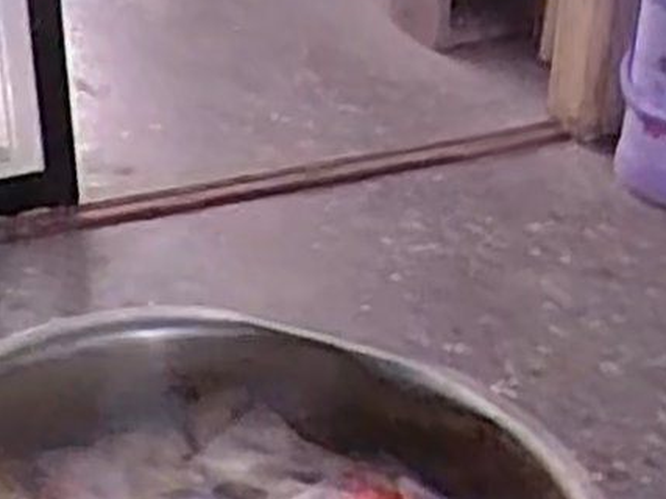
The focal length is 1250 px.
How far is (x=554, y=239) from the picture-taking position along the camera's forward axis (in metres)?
1.50

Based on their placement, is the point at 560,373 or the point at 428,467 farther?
the point at 560,373

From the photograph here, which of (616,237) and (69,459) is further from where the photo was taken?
(616,237)

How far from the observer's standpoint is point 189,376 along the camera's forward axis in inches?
45.64

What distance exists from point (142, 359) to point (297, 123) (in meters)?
0.70

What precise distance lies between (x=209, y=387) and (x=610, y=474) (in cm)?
39.0

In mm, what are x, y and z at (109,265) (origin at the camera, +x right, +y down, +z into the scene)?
(-267, 20, 1491)

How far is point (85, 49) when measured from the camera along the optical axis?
1872 millimetres

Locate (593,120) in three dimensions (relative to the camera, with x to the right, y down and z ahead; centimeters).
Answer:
(33.1, -16.6, 163.8)

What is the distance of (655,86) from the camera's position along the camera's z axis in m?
1.46

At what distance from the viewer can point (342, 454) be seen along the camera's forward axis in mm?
1128

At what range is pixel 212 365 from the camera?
116.2cm

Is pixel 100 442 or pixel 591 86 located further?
pixel 591 86

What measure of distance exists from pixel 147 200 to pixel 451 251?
398mm

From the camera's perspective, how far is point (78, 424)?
3.701ft

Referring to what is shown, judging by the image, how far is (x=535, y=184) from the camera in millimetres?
1575

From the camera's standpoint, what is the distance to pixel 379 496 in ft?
3.55

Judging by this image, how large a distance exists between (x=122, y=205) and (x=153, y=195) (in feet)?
0.15

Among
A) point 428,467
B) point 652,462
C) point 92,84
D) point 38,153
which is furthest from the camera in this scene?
point 92,84

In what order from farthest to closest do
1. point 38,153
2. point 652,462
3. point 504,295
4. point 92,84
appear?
point 92,84
point 38,153
point 504,295
point 652,462

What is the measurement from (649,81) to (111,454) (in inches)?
30.02

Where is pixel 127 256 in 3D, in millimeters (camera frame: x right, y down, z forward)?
(-248, 9, 1500)

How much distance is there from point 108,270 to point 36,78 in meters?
0.27
